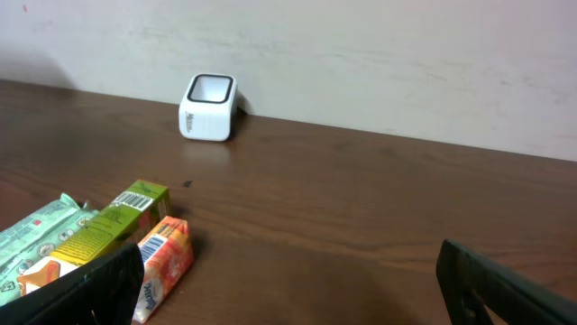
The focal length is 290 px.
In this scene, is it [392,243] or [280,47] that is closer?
[392,243]

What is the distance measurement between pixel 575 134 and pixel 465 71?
0.769ft

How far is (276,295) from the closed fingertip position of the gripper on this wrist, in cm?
19.2

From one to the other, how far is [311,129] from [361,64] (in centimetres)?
15.2

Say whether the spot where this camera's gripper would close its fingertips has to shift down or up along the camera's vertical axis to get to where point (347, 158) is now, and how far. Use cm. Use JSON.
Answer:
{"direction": "up", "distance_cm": 4.0}

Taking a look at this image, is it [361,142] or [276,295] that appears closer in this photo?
[276,295]

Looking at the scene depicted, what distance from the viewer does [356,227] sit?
35.1 cm

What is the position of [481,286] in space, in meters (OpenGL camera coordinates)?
(0.052, -0.033, -0.076)

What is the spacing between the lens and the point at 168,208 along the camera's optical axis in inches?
12.16

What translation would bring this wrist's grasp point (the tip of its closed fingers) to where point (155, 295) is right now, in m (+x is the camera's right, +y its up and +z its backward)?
(-0.106, -0.075, -0.142)

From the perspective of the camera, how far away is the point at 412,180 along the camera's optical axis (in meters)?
0.450

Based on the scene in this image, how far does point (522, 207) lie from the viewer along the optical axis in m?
0.408

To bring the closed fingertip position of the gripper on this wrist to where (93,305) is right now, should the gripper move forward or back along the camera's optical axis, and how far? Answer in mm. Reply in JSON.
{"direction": "back", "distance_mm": 24}

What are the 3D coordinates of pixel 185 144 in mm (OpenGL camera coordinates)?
(-169, 28, -492)

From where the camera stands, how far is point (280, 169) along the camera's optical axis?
17.67 inches

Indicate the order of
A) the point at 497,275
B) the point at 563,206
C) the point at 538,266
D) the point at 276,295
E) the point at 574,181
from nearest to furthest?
the point at 497,275 → the point at 276,295 → the point at 538,266 → the point at 563,206 → the point at 574,181

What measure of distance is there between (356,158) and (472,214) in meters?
0.184

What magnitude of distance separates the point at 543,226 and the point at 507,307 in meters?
0.421

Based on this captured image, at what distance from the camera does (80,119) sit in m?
0.549

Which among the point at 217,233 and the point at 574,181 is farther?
the point at 574,181

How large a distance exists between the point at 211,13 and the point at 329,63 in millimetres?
240

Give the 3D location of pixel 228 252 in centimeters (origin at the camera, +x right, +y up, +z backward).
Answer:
(-6.0, -9.5, -30.5)

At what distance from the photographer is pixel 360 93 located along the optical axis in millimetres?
563

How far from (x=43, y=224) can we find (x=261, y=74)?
1.398ft

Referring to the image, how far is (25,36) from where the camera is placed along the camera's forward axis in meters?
0.640

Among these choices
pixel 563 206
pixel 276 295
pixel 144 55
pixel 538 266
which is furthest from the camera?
pixel 144 55

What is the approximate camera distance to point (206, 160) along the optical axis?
45.7 centimetres
